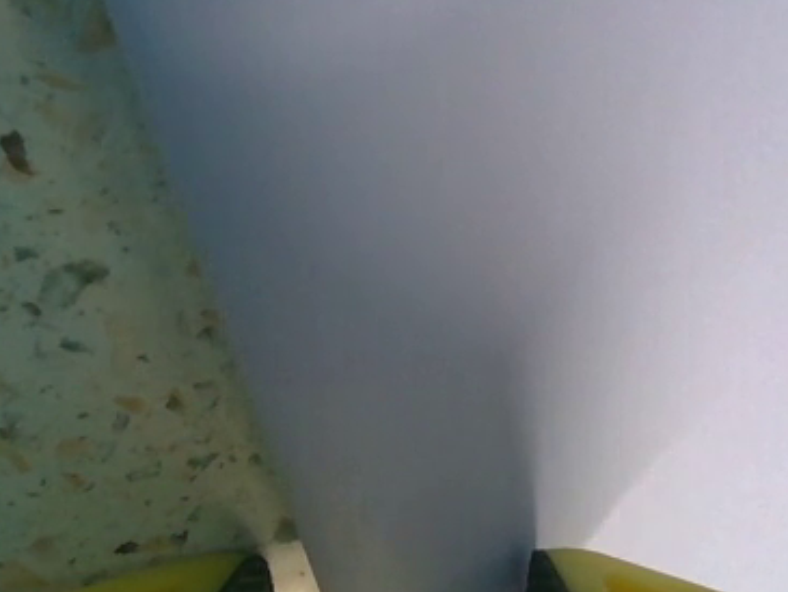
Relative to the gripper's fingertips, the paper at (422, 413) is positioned 0.00 m to the right, 0.02 m up and 0.01 m forward.
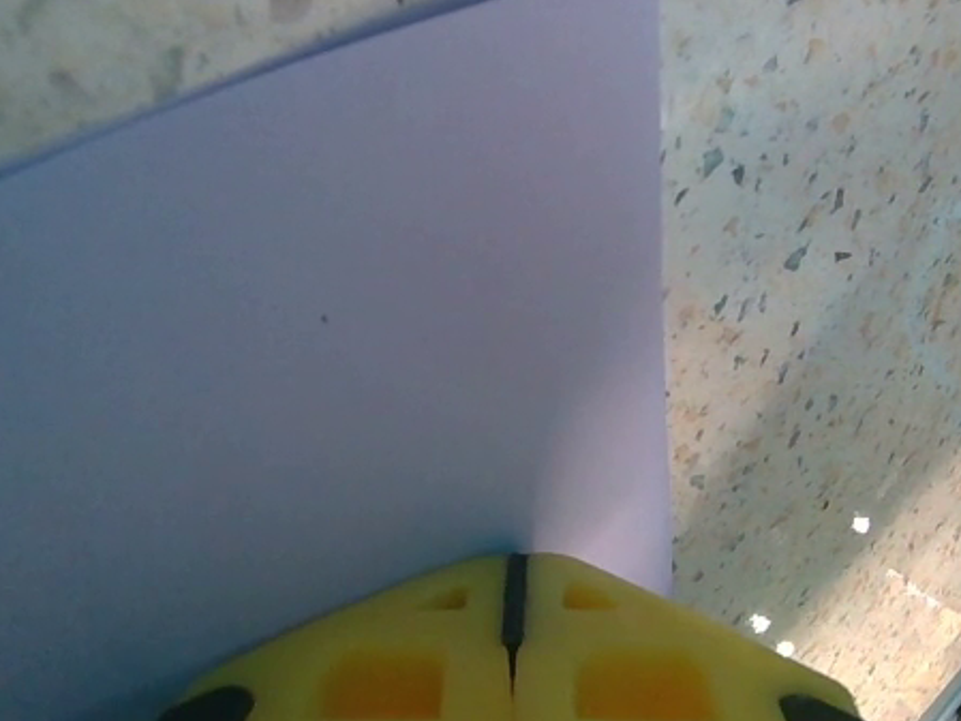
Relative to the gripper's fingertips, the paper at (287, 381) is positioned 0.02 m to the left, 0.04 m up and 0.01 m back.
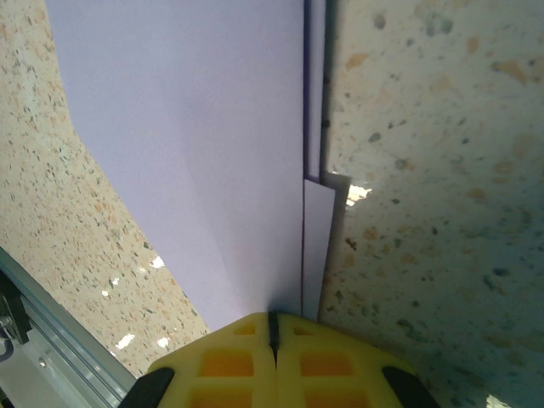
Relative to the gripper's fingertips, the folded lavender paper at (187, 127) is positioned 0.02 m to the left, 0.05 m up and 0.02 m forward.
